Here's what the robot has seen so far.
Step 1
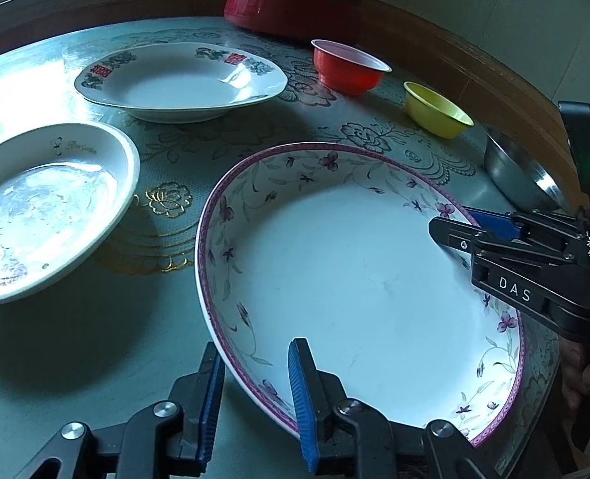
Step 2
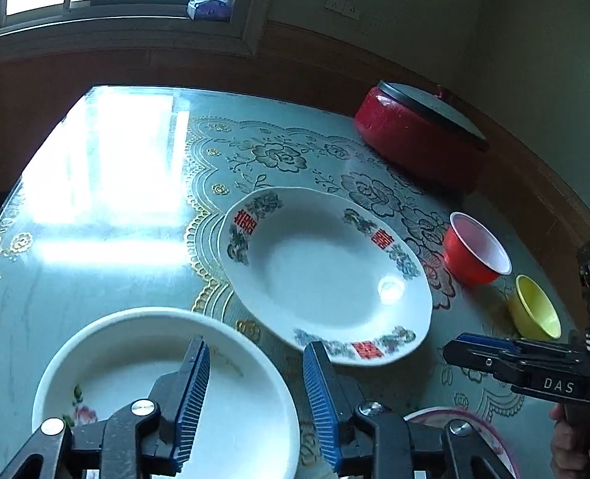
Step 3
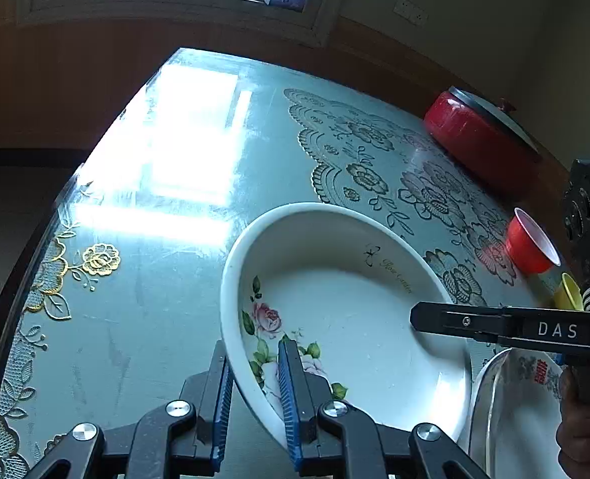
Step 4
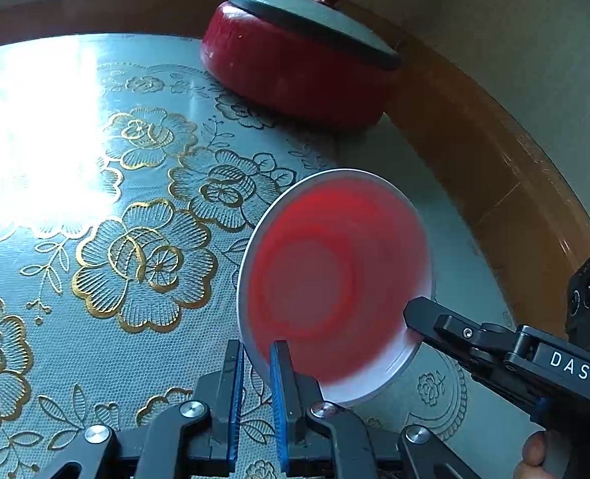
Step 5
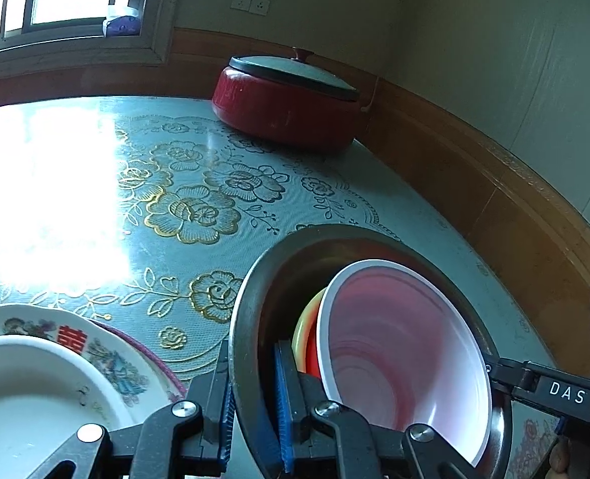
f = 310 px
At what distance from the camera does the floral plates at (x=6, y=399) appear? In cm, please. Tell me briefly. Estimated at 11.2 cm.
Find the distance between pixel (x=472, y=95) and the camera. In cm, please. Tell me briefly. 108.9 cm.
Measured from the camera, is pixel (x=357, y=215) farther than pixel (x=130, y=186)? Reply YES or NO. YES
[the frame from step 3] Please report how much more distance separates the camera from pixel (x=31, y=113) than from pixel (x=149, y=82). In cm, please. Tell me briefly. Pixel (x=31, y=113) is farther by 63.2 cm.
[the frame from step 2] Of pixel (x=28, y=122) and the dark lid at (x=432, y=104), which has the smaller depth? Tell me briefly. It looks like the dark lid at (x=432, y=104) is nearer.
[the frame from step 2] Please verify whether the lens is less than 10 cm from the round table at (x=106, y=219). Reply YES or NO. NO
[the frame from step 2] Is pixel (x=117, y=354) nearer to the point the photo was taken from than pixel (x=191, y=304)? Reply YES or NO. YES
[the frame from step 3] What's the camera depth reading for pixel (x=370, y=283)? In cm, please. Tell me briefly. Estimated at 18.9 cm.
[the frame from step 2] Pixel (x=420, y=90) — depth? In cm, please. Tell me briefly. That's 60.1 cm.
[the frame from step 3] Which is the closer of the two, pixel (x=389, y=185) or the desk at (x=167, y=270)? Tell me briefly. Looks like the desk at (x=167, y=270).
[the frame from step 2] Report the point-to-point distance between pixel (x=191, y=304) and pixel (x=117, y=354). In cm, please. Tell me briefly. Looks like 7.6 cm.
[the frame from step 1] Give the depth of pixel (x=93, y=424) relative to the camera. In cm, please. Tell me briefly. Maybe 8.9 cm.
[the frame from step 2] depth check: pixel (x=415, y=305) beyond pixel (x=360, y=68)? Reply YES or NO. NO
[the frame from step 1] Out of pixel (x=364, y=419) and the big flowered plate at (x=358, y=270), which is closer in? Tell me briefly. The closer one is pixel (x=364, y=419).
